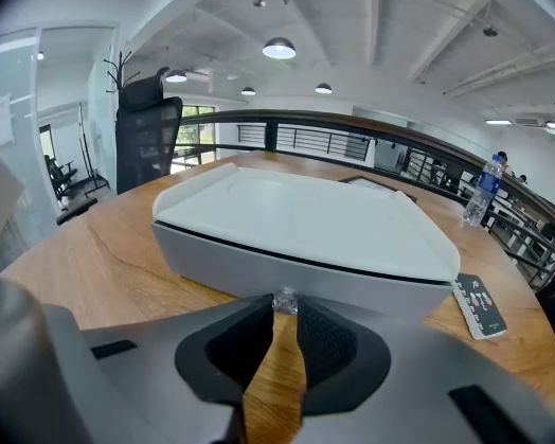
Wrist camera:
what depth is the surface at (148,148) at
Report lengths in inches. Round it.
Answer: 22 inches
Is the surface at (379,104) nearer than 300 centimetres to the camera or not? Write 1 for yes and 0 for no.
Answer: 0
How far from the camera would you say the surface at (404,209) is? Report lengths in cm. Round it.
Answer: 14 centimetres
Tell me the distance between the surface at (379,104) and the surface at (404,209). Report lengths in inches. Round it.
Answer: 233 inches
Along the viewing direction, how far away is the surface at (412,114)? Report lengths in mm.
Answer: 3458 millimetres
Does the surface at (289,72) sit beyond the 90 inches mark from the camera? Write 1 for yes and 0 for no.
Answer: 1
